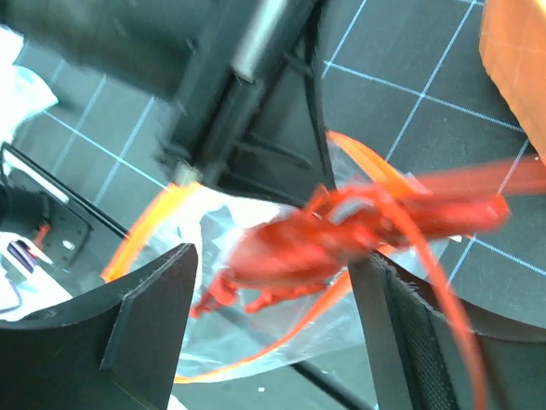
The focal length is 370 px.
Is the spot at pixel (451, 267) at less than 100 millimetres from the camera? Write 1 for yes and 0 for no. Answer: 0
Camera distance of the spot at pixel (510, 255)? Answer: Roughly 311 millimetres from the viewpoint.
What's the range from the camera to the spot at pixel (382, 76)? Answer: It's 382 millimetres away.
